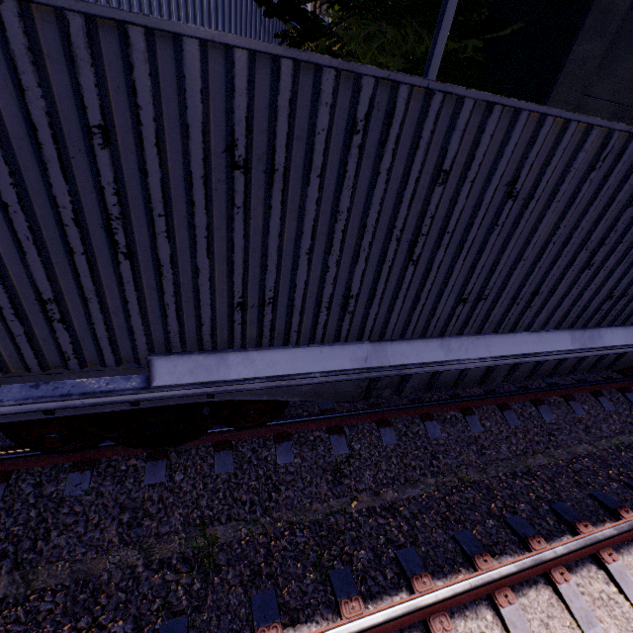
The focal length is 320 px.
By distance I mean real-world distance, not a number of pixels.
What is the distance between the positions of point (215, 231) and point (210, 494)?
302cm

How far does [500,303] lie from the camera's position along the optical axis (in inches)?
151

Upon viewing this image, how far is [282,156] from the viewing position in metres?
2.27

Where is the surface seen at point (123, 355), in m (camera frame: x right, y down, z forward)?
(-1.77, 0.36, 2.90)

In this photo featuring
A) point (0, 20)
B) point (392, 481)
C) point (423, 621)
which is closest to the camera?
point (0, 20)

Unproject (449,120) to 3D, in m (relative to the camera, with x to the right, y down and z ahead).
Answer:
(1.04, -1.53, 2.46)

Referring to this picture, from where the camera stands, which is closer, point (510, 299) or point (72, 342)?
point (72, 342)

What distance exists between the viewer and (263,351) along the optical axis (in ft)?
10.6

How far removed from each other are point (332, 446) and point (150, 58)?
4.31 meters

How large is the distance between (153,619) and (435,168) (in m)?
4.58

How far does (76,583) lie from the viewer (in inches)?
116

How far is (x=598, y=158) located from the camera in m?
3.01

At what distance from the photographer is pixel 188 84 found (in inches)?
75.1

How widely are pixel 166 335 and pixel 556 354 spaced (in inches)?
198

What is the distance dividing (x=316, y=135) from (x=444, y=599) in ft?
13.6

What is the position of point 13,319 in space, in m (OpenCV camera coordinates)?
(-2.33, 0.03, 2.43)

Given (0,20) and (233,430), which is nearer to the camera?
(0,20)

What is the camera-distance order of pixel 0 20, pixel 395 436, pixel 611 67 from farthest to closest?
1. pixel 611 67
2. pixel 395 436
3. pixel 0 20

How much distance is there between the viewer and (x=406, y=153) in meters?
2.53

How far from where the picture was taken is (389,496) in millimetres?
4074

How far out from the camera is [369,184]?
2586 mm

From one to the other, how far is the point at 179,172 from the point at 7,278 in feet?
4.80
